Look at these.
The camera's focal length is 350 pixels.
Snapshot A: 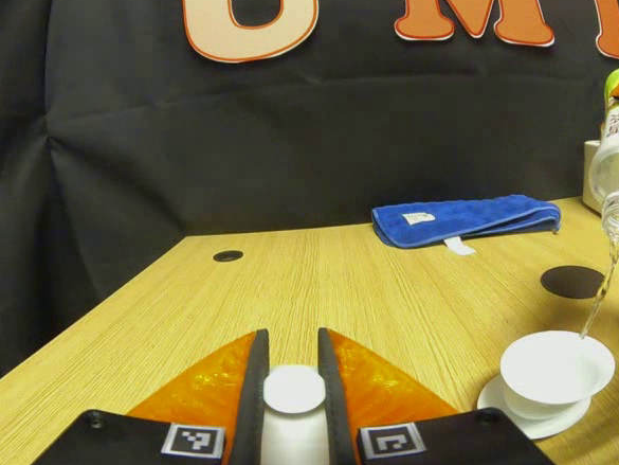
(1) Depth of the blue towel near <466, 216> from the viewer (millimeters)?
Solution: ~570 mm
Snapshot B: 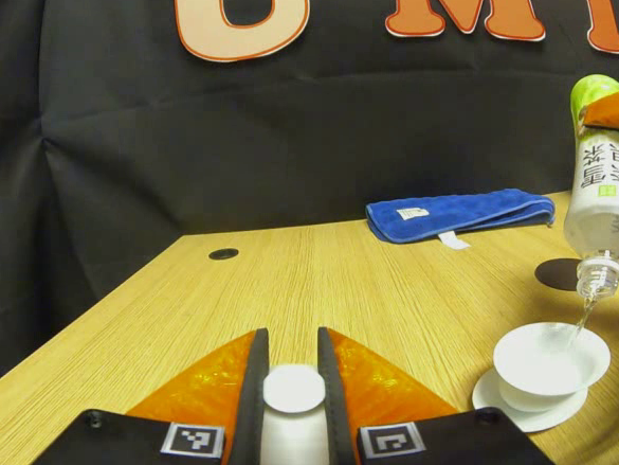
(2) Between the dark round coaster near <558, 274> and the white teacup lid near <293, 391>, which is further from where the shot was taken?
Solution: the dark round coaster
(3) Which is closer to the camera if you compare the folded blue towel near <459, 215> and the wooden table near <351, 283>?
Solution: the wooden table
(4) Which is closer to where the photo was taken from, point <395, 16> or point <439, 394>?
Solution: point <439, 394>
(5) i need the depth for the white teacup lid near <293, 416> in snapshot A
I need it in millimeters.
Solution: ~99 mm
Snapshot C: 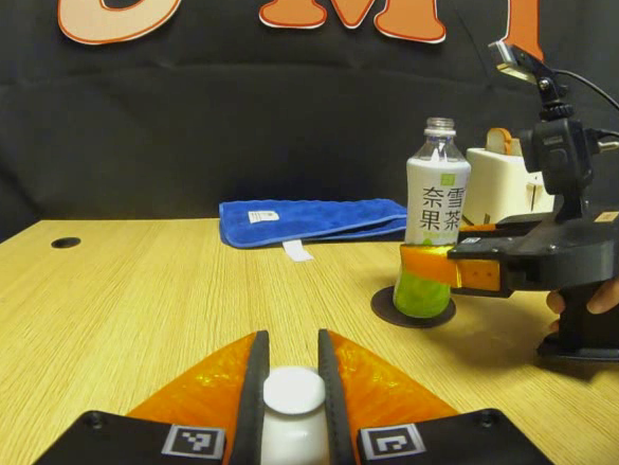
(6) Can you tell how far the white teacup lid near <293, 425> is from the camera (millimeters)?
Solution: ~97 mm
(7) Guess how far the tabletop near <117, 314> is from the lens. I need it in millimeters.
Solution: ~309 mm
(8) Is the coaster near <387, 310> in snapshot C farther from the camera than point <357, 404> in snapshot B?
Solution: yes
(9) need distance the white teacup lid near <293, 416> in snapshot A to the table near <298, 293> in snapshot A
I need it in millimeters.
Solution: ~331 mm
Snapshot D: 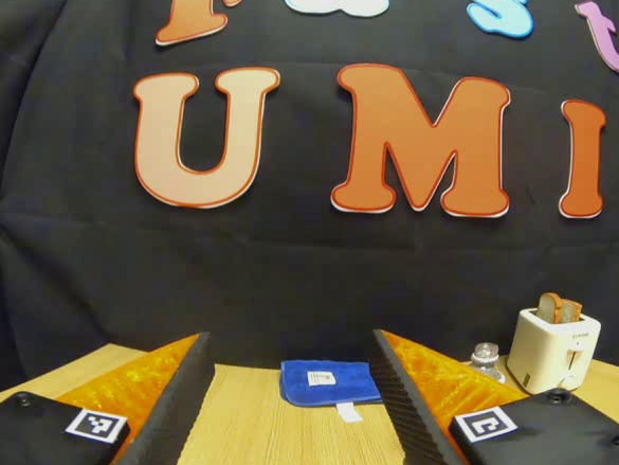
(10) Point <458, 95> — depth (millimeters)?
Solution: ~551 mm
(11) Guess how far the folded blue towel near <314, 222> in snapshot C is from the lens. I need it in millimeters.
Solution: ~554 mm
